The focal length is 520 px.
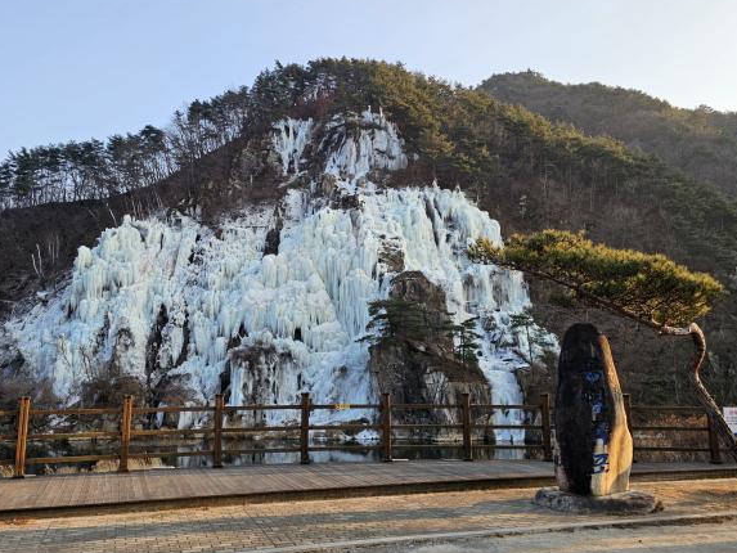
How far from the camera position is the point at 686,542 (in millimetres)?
5363

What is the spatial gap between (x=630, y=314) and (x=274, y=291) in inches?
942

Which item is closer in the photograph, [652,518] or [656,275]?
[652,518]

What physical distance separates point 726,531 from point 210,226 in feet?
121

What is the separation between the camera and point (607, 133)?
69713 millimetres

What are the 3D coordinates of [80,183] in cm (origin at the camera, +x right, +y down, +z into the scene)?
(-2911, -943, 5227)

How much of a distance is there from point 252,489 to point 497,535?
352 centimetres

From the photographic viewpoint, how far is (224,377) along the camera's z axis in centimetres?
2834

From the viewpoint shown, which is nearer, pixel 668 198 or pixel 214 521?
pixel 214 521

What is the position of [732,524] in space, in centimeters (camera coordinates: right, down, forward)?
(436, 296, 629)

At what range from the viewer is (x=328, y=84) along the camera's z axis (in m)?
53.1

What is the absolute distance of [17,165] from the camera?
51740 millimetres

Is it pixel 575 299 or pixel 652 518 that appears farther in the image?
pixel 575 299

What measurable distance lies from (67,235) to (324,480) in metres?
47.0

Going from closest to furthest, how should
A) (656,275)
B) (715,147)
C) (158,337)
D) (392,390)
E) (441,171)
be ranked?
(656,275), (392,390), (158,337), (441,171), (715,147)

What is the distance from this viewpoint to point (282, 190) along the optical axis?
40.7 m

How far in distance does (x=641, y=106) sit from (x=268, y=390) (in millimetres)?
72337

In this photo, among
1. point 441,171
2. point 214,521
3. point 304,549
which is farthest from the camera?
point 441,171

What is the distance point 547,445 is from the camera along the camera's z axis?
1082cm

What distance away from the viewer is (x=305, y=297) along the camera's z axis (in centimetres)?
2968

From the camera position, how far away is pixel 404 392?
2656 centimetres

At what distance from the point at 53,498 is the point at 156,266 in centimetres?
3021

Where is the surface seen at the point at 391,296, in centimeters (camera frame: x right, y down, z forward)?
(132, 113, 2967)
